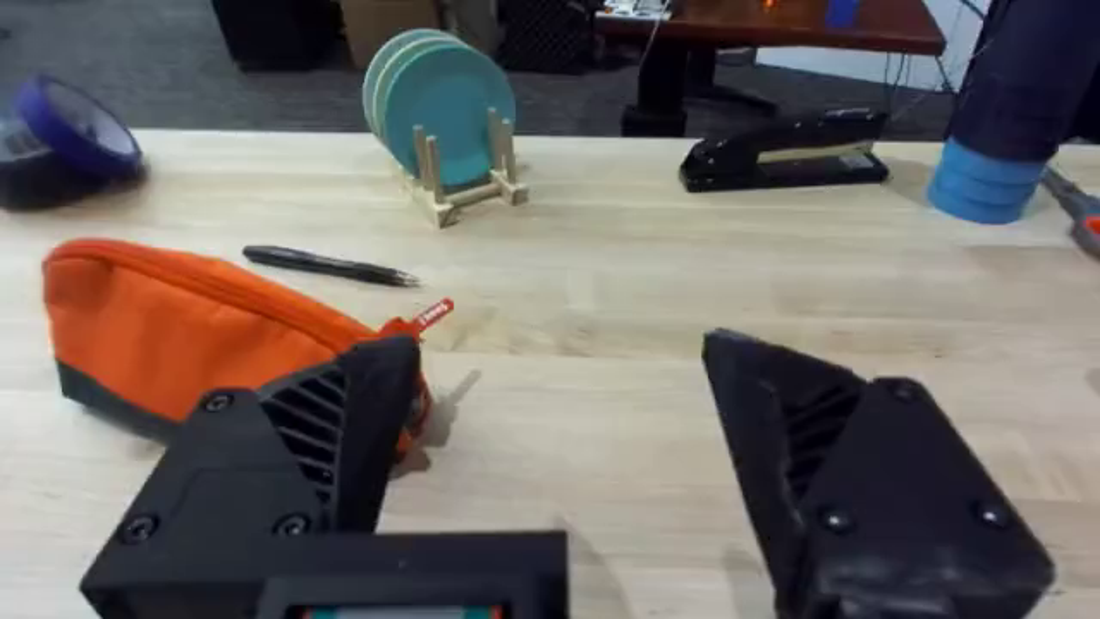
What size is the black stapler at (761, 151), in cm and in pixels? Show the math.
Actual size: about 16.1 cm
Edges: (688, 155), (872, 145)
Apparent size = sqrt((872 - 688)^2 + (155 - 145)^2) = 184 px
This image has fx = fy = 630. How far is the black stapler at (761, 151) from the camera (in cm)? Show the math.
Depth = focal length * actual size / apparent size = 630 * 16.1 / 184 = 55.1 cm
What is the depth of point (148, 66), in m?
3.28
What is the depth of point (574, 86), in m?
2.98
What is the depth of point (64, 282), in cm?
34.0
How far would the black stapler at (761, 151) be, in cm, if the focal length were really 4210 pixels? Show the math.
Depth = focal length * actual size / apparent size = 4210 * 16.1 / 184 = 368.4 cm
